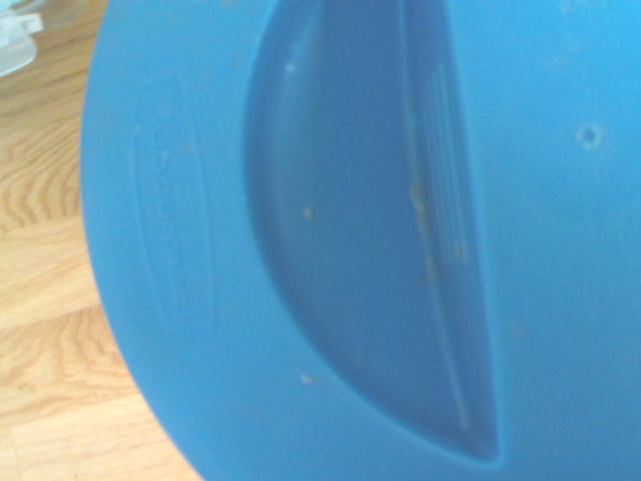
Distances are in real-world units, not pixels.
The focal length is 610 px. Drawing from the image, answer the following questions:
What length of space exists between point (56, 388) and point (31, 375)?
15 mm

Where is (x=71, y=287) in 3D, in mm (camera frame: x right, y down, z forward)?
(-133, 28, 326)

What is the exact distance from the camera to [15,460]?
322 millimetres

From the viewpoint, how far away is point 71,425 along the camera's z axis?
0.322m

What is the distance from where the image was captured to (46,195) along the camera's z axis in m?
0.328

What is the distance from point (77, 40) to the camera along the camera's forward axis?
1.088 feet

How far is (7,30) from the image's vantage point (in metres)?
0.283

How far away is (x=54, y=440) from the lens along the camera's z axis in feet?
1.057

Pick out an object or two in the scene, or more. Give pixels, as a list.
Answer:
- blue lid [361,241]

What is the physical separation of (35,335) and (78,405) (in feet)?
0.143

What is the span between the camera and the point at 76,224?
0.328 meters

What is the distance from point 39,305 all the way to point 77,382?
46 millimetres

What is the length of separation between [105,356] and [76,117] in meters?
0.129

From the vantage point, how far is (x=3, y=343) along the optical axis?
1.067 ft

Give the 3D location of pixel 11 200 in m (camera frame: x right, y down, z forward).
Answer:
(-0.166, -0.018, 0.329)
